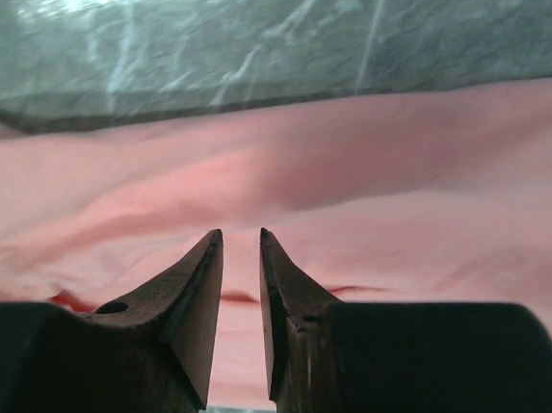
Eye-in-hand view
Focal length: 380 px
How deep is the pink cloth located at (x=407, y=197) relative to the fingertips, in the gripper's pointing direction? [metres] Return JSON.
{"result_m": 0.034}
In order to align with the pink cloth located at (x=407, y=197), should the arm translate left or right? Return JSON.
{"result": "right"}
